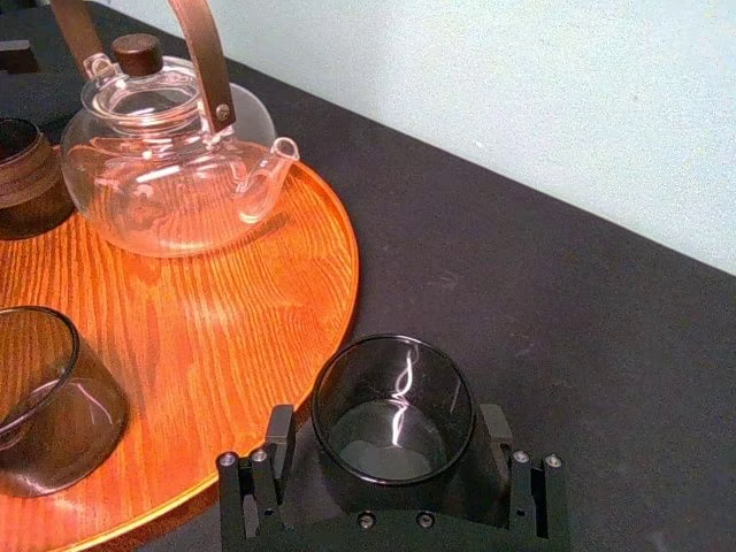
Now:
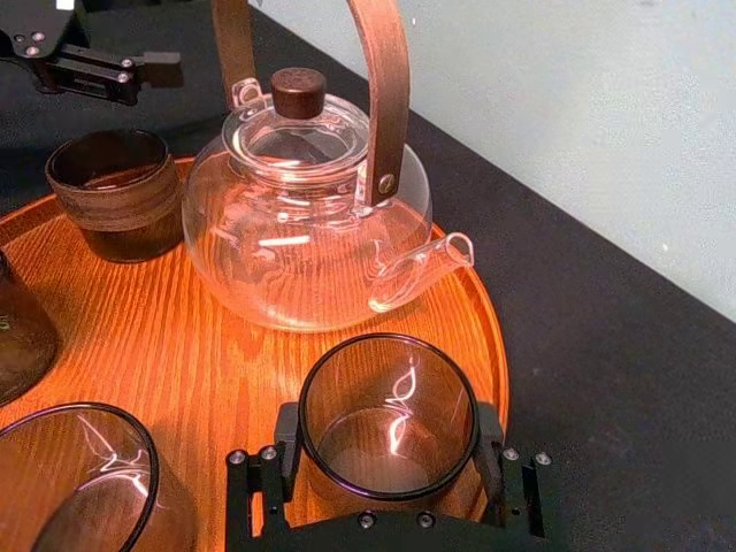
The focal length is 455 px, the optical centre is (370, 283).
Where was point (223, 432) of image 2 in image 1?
[138, 339]
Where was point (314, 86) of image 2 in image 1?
[149, 46]
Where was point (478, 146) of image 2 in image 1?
[329, 95]
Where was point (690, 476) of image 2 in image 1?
[498, 290]
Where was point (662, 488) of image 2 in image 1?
[479, 301]
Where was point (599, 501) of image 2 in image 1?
[435, 319]
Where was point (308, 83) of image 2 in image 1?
[144, 44]
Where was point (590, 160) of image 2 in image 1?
[410, 86]
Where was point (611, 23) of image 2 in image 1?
out of view
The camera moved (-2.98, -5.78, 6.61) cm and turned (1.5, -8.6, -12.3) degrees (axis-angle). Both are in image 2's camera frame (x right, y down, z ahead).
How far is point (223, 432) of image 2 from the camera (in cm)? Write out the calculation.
Match in image 1: (138, 339)
Lens distortion: small
Corrected for the turn = (138, 339) rotated by (-1.5, 8.6, 12.3) degrees = (210, 306)
Shift in y = 306 - 432 = -126 px
Pixels from centre = 306 - 283 = 23 px
Depth = (focal length * move down - pixels from centre * move ahead) / shift = (455 * (-5.78) - 23 * 6.61) / (-126) = (-2629.9 - 152.03) / (-126) = -2781.93 / (-126) = 22.1 cm
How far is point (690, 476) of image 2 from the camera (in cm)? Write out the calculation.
Match in image 1: (498, 290)
Lens distortion: small
Corrected for the turn = (498, 290) rotated by (-1.5, 8.6, 12.3) degrees = (569, 339)
Shift in y = 339 - 476 = -137 px
Pixels from centre = 339 - 283 = 56 px
Depth = (focal length * move down - pixels from centre * move ahead) / shift = (455 * (-5.78) - 56 * 6.61) / (-137) = (-2629.9 - 370.16) / (-137) = -3000.06 / (-137) = 21.9 cm
